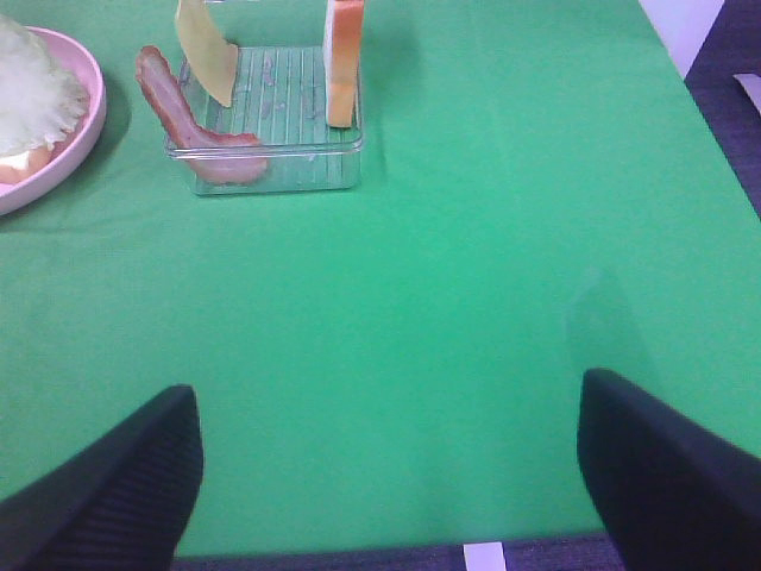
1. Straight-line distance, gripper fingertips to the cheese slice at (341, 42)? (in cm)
It's 33.7cm.
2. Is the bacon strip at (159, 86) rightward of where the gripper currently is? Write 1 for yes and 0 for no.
0
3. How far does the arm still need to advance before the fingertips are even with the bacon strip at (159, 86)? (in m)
About 0.307m along the axis.
